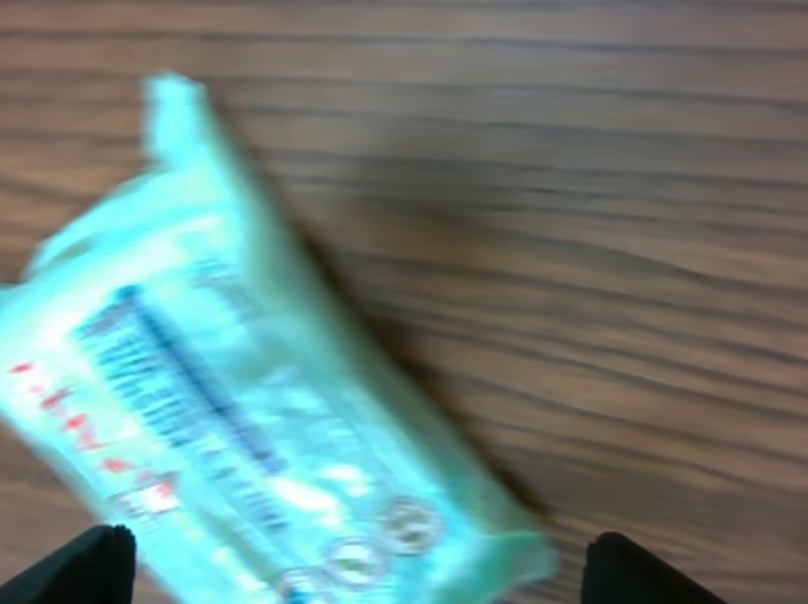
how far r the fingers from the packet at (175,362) 0.06 metres.
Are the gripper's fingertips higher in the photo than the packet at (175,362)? No.
